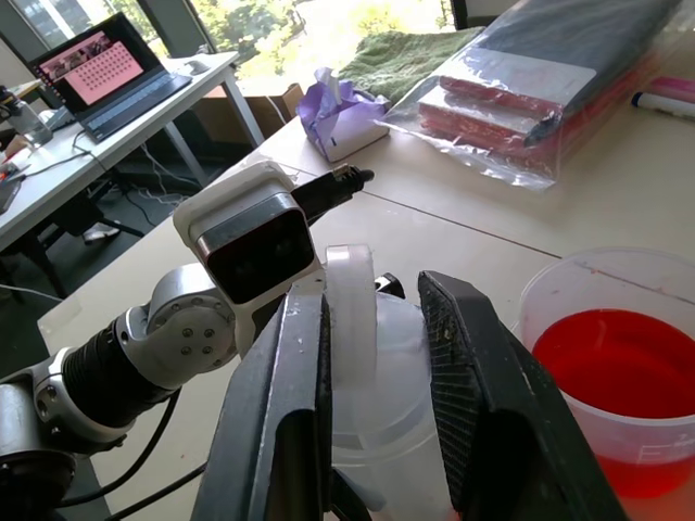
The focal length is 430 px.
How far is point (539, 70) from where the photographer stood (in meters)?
0.416

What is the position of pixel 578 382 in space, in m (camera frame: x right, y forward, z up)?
(0.131, 0.238, -0.067)

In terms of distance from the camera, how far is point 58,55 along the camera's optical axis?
112.9 centimetres

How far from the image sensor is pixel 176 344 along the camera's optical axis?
225 millimetres

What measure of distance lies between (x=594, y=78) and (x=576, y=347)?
281mm

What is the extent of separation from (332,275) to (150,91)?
1319 mm

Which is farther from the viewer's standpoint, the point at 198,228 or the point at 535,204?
the point at 535,204

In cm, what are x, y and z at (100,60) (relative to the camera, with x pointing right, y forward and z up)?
(-66.8, 117.2, 55.6)

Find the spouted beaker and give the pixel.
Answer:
[618,380]

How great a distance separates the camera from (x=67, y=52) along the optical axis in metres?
1.137

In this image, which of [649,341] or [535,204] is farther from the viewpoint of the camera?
[535,204]

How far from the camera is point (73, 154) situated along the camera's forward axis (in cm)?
107.6

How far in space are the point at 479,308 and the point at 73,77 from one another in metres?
1.409

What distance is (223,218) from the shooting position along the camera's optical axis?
0.147 m

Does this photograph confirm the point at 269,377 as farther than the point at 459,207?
No

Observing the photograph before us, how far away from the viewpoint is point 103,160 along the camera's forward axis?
102.7 cm

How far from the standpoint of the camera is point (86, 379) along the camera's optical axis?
0.228 metres

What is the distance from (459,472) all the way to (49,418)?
0.242m
